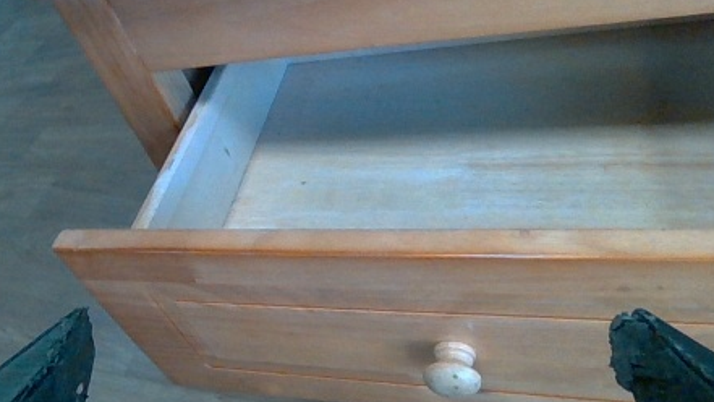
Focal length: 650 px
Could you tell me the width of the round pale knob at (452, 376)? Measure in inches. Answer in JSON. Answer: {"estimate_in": 0.7}
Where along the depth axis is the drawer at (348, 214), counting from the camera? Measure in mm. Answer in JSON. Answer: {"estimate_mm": 409}
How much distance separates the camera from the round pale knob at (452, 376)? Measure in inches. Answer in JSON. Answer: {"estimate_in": 10.6}
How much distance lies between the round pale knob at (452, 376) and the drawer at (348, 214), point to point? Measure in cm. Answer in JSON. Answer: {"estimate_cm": 15.5}
